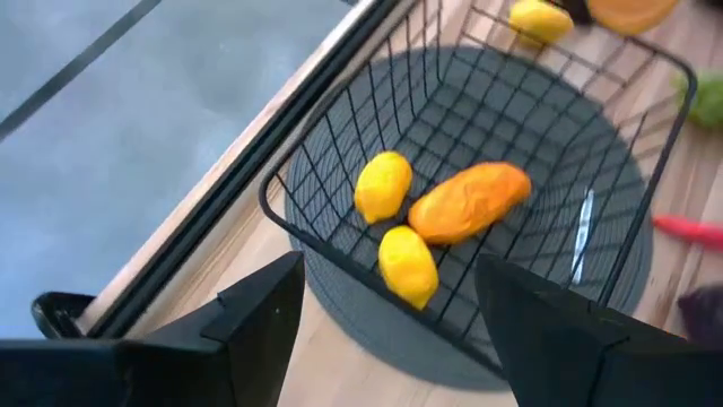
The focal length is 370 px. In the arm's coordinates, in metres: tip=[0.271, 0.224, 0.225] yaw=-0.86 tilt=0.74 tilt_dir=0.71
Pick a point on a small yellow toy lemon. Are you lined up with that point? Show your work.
Small yellow toy lemon: at (408, 266)
Where the gripper would land if lowered vertically: (375, 327)
Gap right in the picture: about 0.026 m
Gap up in the picture: about 0.045 m
Picture right, in the arm's axes = (cos(yaw), sin(yaw)) = (cos(-0.86), sin(-0.86)) = (0.652, -0.758)
Picture up, in the arm's axes = (-sin(yaw), cos(yaw)) = (0.758, 0.652)
Move = gap right * picture right + gap up * picture up = 0.026 * (0.652, -0.758) + 0.045 * (0.758, 0.652) = (0.051, 0.010) m
Target = tip + move = (0.271, 0.224) + (0.051, 0.010) = (0.322, 0.234) m
Length of the move = sqrt(0.051^2 + 0.010^2) = 0.052 m
Lined up (within 0.02 m)? 0.052 >= 0.02, so no
